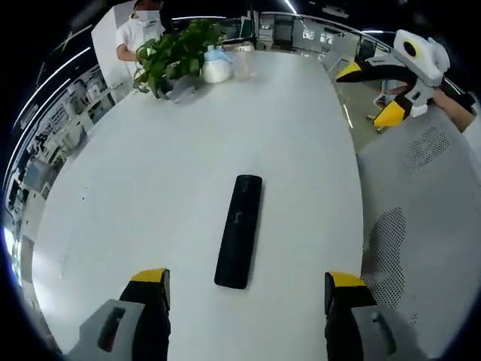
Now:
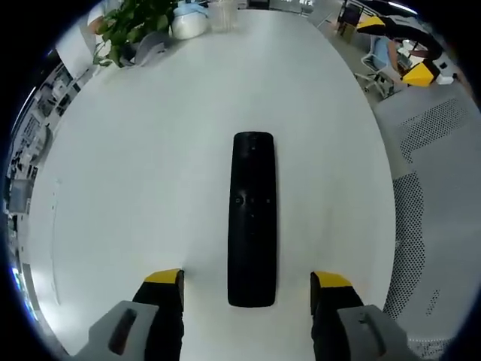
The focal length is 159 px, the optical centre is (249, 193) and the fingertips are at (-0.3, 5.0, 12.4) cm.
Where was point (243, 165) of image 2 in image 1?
[240, 197]
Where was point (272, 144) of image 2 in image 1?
[260, 185]
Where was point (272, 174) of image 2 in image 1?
[257, 202]
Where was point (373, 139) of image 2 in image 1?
[350, 180]
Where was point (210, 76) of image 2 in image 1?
[227, 123]
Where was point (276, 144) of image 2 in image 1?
[264, 184]
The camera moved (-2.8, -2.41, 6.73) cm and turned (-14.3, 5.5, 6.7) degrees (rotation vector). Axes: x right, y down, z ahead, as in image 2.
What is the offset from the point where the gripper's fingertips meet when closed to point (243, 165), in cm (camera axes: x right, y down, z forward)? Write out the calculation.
In image 1: (240, 197)
Lens distortion: small
Corrected for the turn = (240, 197) rotated by (14.3, -5.5, -6.7) degrees = (222, 159)
Parallax in x = 222 − 243 = -21 px
Pixels from centre = 222 − 249 = -27 px
Depth = (focal length × move right − pixels from centre × move ahead) ÷ parallax = (159 × (-2.8) − (-27) × 6.73) ÷ (-21) = (-445.2 − (-181.71)) ÷ (-21) = -263.49 ÷ (-21) = 12.5 cm
Right of the camera = (x − centre x) × depth ÷ focal length = (243 − 249) × 12.5 ÷ 159 = -0.5 cm
Down from the camera = (y − centre y) × depth ÷ focal length = (165 − 193) × 12.5 ÷ 159 = -2.2 cm
Offset = (right, down, depth) − fingertips = (-0.5, -2.2, 12.5) − (-0.3, 5.0, 12.4) = (-0.2, -7.2, 0.1) cm
Is that point where the fingertips would close? no
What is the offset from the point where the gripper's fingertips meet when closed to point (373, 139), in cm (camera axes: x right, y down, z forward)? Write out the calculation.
In image 1: (350, 180)
Lens distortion: too large to triangulate
Estimated depth ≈ 16.0 cm
Right of the camera ≈ 17.3 cm
Down from the camera ≈ -7.5 cm
Offset = (right, down, depth) − fingertips = (17.3, -7.5, 16.0) − (-0.3, 5.0, 12.4) = (17.6, -12.5, 3.6) cm
Is that point where the fingertips would close? no
